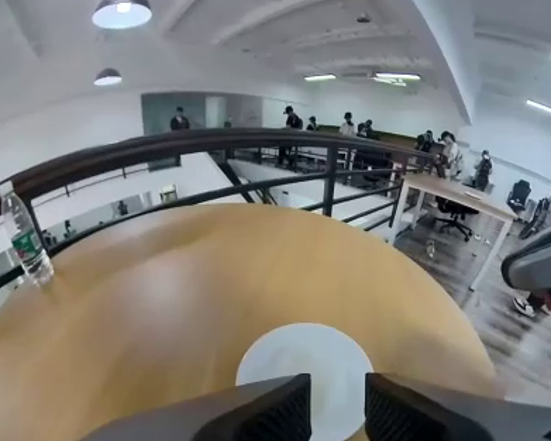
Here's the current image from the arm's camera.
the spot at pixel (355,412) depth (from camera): 5.6 in
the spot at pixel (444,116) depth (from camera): 171.9 in
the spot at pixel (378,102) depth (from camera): 215.9 in
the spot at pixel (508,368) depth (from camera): 23.7 in
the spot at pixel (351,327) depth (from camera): 10.0 in
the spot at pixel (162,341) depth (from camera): 9.9 in
